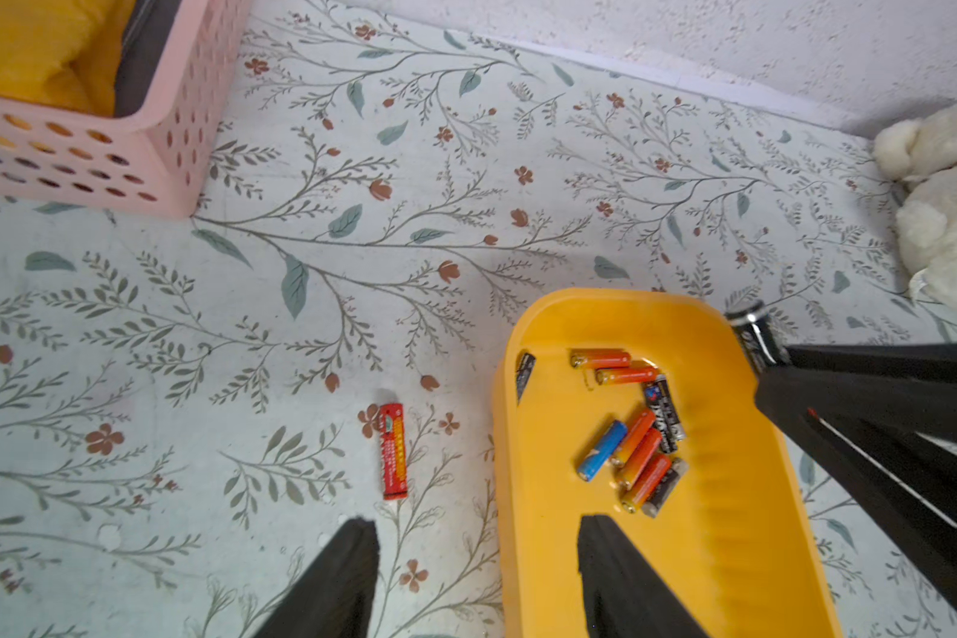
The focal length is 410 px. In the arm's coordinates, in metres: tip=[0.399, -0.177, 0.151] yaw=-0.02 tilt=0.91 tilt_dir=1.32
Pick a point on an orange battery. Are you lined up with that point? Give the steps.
Orange battery: pixel (644, 421)
Spot straight below the gripper: (417, 513)
Gap right in the image ~ 0.146 m
Gap up in the image ~ 0.050 m
Image right, in the arm's axes = (cos(yaw), sin(yaw)) = (cos(-0.02), sin(-0.02)) = (1.000, -0.020)
Image up, in the arm's axes = (-sin(yaw), cos(yaw)) = (0.020, 1.000)
Move = gap right * image right + gap up * image up = 0.146 * (1.000, -0.020) + 0.050 * (0.020, 1.000) = (0.147, 0.047) m
Target = tip + move = (0.399, -0.177) + (0.147, 0.047) = (0.546, -0.130) m
Distance to move = sqrt(0.147**2 + 0.047**2) = 0.154 m
Lined up (within 0.02 m)? 0.154 >= 0.02, so no
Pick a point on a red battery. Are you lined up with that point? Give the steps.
Red battery: pixel (393, 410)
Spot straight below the gripper: (417, 513)
Gap right in the image ~ -0.018 m
Gap up in the image ~ 0.050 m
Image right, in the arm's axes = (cos(yaw), sin(yaw)) = (cos(-0.02), sin(-0.02)) = (1.000, -0.020)
Image up, in the arm's axes = (-sin(yaw), cos(yaw)) = (0.020, 1.000)
Move = gap right * image right + gap up * image up = -0.018 * (1.000, -0.020) + 0.050 * (0.020, 1.000) = (-0.017, 0.050) m
Target = tip + move = (0.399, -0.177) + (-0.017, 0.050) = (0.382, -0.127) m
Distance to move = sqrt((-0.017)**2 + 0.050**2) = 0.053 m
Lined up (within 0.02 m)? 0.053 >= 0.02, so no
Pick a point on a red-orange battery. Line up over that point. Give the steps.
Red-orange battery: pixel (659, 464)
Spot straight below the gripper: (417, 513)
Gap right in the image ~ 0.153 m
Gap up in the image ~ 0.024 m
Image right, in the arm's axes = (cos(yaw), sin(yaw)) = (cos(-0.02), sin(-0.02)) = (1.000, -0.020)
Image up, in the arm's axes = (-sin(yaw), cos(yaw)) = (0.020, 1.000)
Move = gap right * image right + gap up * image up = 0.153 * (1.000, -0.020) + 0.024 * (0.020, 1.000) = (0.153, 0.021) m
Target = tip + move = (0.399, -0.177) + (0.153, 0.021) = (0.552, -0.156) m
Distance to move = sqrt(0.153**2 + 0.021**2) = 0.154 m
Lined up before moving (within 0.02 m)? 0.154 >= 0.02, so no
